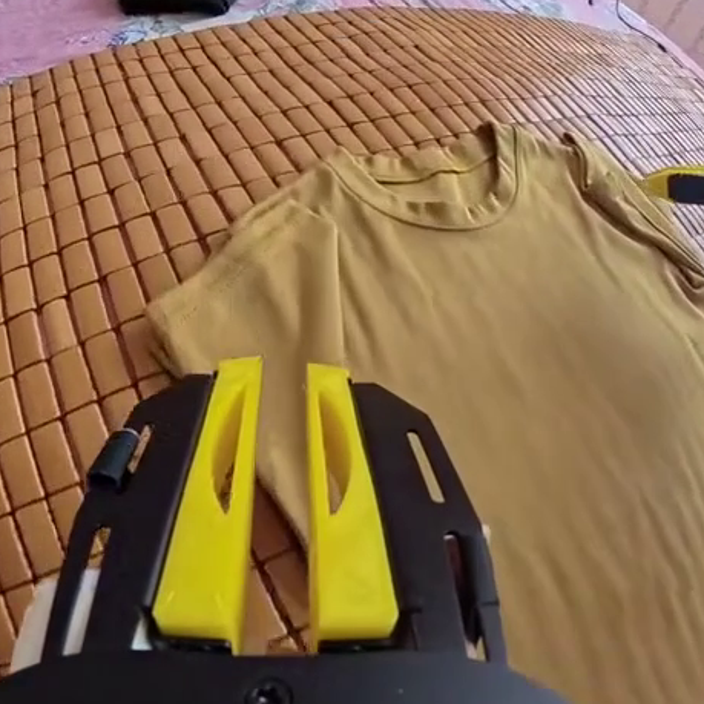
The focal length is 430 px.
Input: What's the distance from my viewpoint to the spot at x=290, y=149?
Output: 0.303 metres.
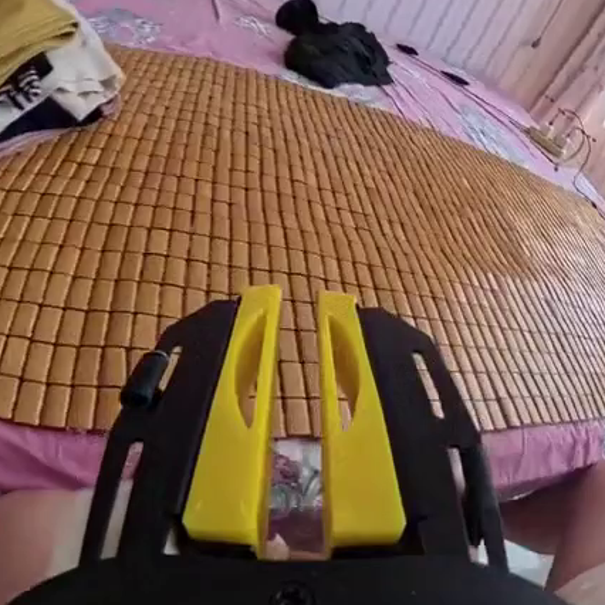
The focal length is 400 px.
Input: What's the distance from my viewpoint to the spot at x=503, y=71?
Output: 1.713 metres.
